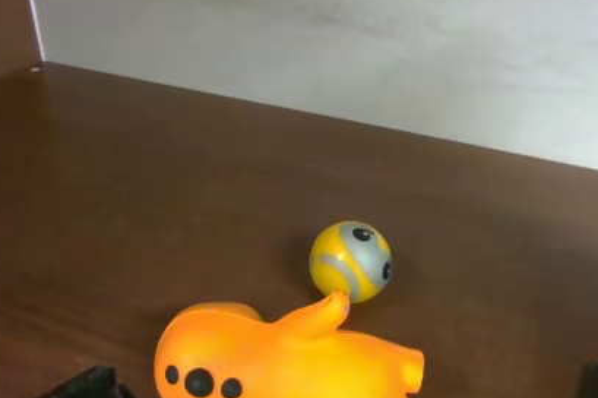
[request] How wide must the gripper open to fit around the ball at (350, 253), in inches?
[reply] about 2.1 inches
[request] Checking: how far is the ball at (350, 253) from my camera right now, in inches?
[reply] about 12.1 inches
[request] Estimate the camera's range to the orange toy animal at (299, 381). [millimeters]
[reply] about 214 millimeters
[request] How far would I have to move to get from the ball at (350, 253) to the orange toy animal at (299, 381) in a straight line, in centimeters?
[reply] about 10.8 centimeters
